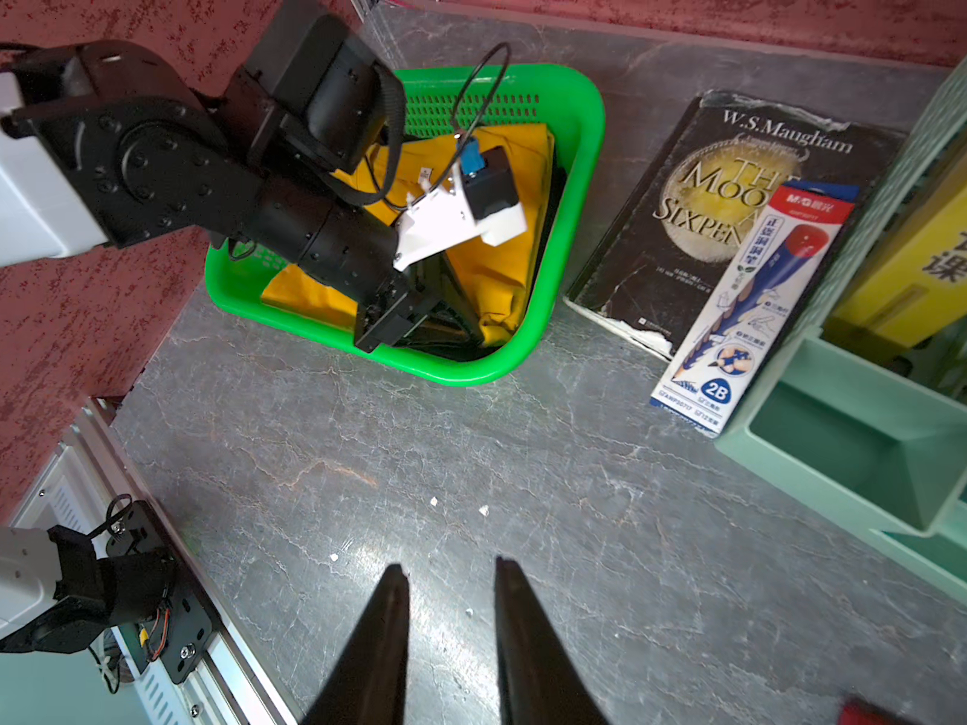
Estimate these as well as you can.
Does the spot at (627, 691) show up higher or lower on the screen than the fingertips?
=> Lower.
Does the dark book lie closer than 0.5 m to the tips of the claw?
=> Yep.
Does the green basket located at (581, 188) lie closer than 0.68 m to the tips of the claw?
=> Yep.
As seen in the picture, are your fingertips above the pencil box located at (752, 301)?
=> Nope.
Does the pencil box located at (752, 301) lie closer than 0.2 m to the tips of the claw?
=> Nope.
